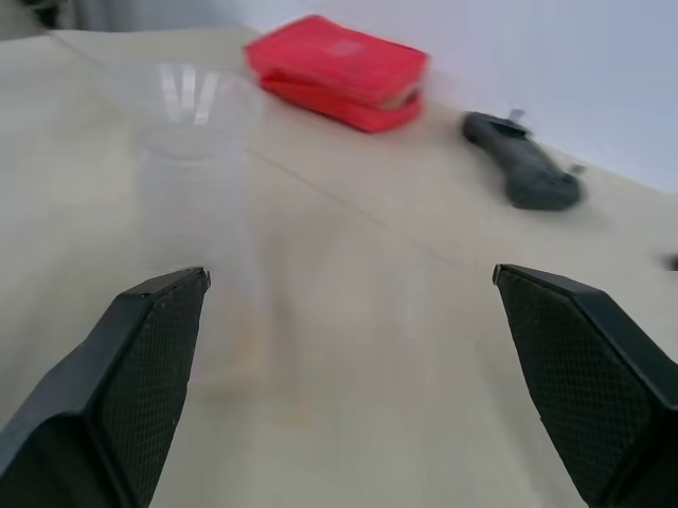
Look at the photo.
Where along the depth axis is the point at <331, 203>, counting from the camera? Report lengths in metres. Use a full sentence.
The z-distance from the camera to the point at <331, 203> is 0.403 m.
please estimate depth for the point at <137, 381>
Report lengths in metres. Use a full sentence.
The range from the camera to the point at <137, 381> is 0.064 m.
Estimate the distance that separates the point at <137, 381> and the point at <653, 350>. Report lengths in metres. Use a full sentence.
The direct distance between the point at <137, 381> and the point at <653, 350> works out to 0.078 m.
What's the camera's distance to the point at <582, 303>? Report lengths in metres. Use a full sentence.
The point at <582, 303> appears at a camera distance of 0.071 m.
depth of the point at <152, 389>
Report lengths in metres. Use a full sentence.
Measured from the camera, the point at <152, 389> is 0.068 m away.
